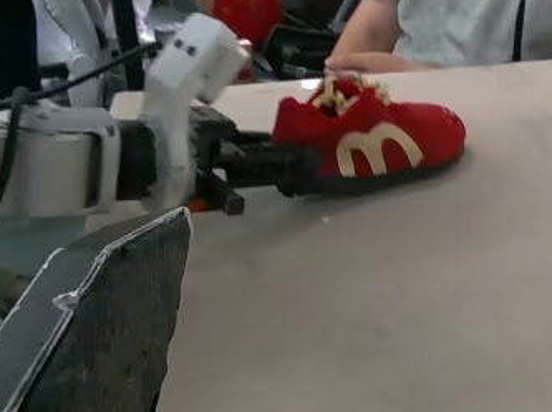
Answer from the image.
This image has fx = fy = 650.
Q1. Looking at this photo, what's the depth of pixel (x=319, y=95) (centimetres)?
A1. About 45 cm

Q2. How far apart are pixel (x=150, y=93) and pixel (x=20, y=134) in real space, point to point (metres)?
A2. About 0.07 m

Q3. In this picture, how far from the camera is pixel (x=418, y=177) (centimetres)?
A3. About 46 cm

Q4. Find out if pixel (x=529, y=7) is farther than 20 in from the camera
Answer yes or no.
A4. Yes

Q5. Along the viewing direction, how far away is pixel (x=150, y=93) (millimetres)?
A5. About 387 mm

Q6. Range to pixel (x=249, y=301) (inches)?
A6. About 14 in

